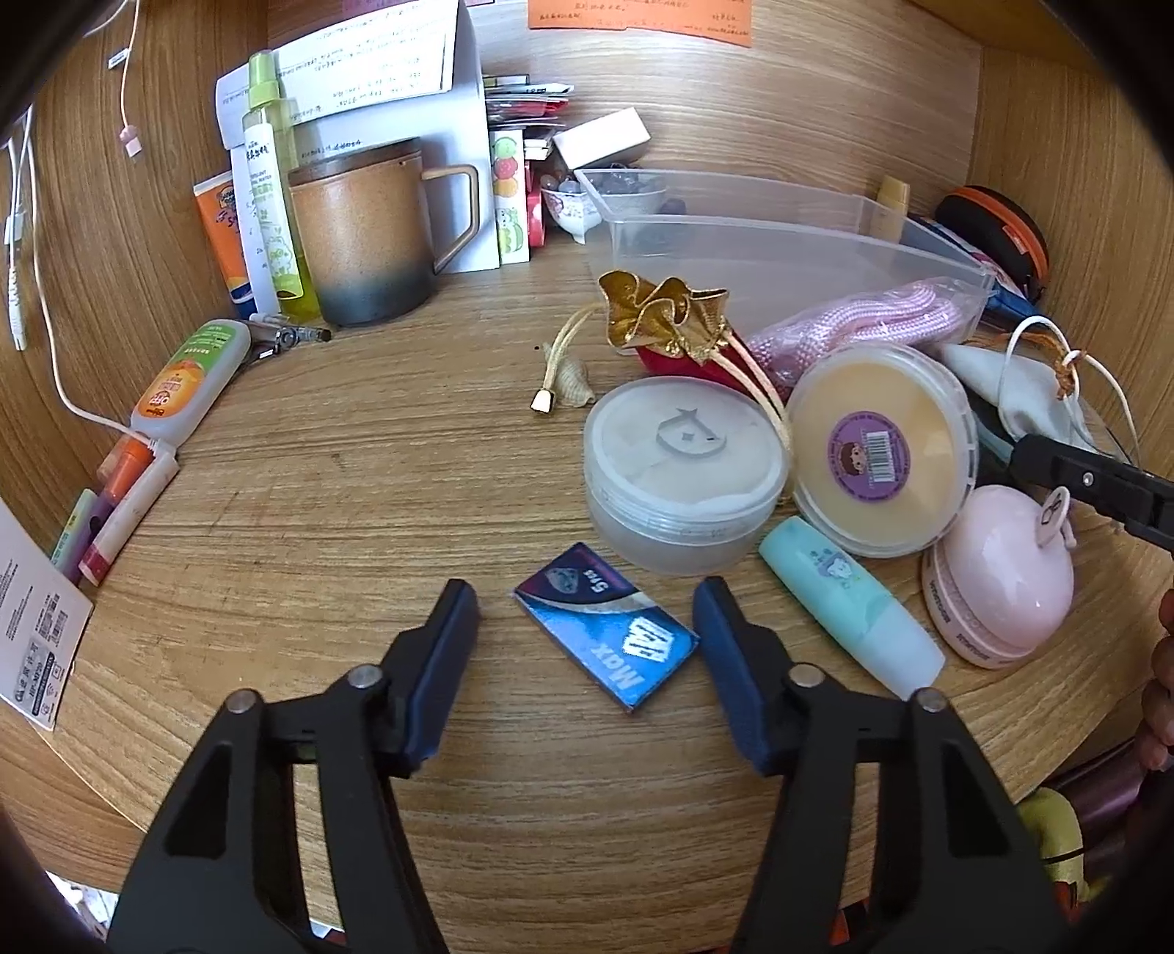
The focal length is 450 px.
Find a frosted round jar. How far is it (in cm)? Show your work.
Location: (683, 474)
Endpoints: (583, 476), (786, 476)
Size in pixels = 786 - 583 = 203 px
Real size ~ 6.0 cm
Depth = focal length * real size / size in pixels = 450 * 6.0 / 203 = 13.3 cm
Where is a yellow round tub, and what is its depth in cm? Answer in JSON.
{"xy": [885, 448], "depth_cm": 11.6}
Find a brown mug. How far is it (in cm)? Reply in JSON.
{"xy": [367, 235], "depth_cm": 21.3}
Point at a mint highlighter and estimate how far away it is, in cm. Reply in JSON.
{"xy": [852, 610], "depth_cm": 10.7}
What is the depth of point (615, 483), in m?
0.12
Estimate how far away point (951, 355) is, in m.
0.14
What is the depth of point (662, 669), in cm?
10.7
